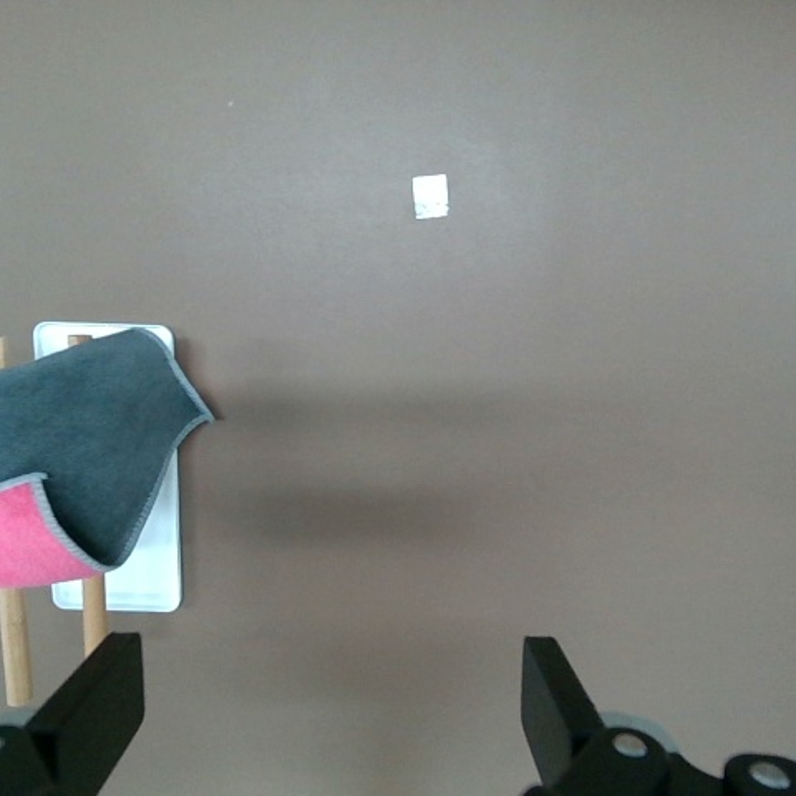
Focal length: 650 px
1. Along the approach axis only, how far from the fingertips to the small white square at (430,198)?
33.8 cm
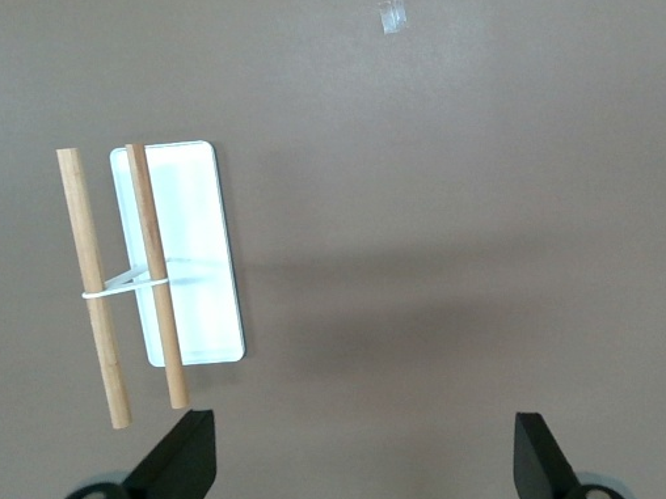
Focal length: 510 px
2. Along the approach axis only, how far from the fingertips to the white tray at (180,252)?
37.2 cm
